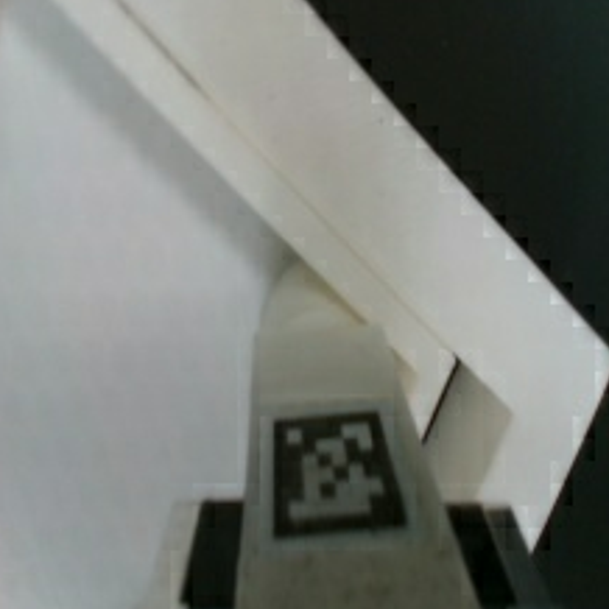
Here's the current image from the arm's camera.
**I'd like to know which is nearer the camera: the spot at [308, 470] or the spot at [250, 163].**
That would be the spot at [308, 470].

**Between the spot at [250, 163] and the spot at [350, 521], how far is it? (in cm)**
That's roughly 5.7 centimeters.

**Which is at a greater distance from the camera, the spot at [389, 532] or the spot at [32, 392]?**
It would be the spot at [32, 392].

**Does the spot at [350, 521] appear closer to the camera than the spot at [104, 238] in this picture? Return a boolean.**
True

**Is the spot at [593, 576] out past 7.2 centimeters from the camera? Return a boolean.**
True

